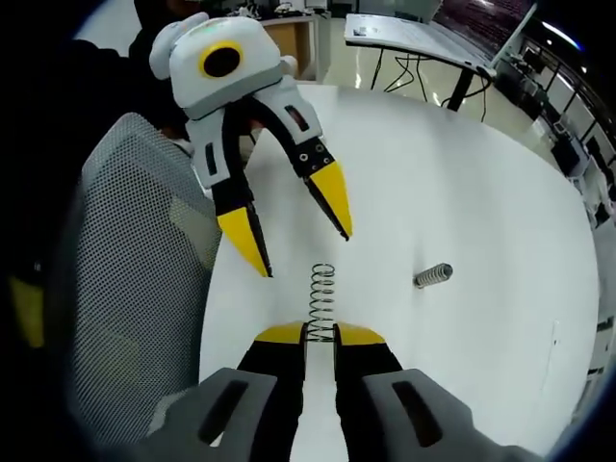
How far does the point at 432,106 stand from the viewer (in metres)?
0.311

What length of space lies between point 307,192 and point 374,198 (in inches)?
3.16

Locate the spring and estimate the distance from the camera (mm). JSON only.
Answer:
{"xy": [322, 294], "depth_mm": 195}

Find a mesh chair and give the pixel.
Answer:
(134, 289)

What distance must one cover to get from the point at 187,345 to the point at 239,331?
3.41 inches

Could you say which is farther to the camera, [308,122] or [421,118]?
[421,118]

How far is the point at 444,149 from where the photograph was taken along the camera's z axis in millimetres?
262

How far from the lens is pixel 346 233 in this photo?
13.6 cm

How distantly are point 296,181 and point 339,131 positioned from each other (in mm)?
112

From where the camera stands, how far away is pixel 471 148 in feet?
0.874

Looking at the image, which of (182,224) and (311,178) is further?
(182,224)

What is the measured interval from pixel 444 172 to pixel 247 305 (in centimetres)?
30.9

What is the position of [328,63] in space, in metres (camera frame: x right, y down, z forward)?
(0.149, -1.954, 1.704)

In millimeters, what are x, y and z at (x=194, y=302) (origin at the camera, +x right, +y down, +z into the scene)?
(-149, 84, 210)

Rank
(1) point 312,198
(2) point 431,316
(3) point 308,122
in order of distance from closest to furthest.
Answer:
(3) point 308,122 → (2) point 431,316 → (1) point 312,198

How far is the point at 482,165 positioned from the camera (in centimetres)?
25.3

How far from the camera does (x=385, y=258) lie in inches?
8.07

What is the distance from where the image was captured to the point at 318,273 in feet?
0.654

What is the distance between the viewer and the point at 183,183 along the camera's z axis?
188mm
